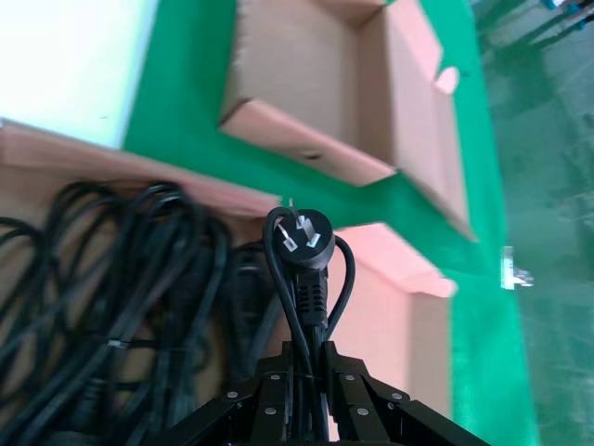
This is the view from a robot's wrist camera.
| Euclidean distance point (446,227) to point (281,57) (inches) | 11.9 |
| closer one (point (498,47), point (446,227)) | point (446,227) |
| point (525,128) depth (from camera) (inches) | 110.7 |
| nearest to cam (point (281,57)|point (173,250)) | point (173,250) |
| point (132,428) observed depth (inches) | 8.2 |
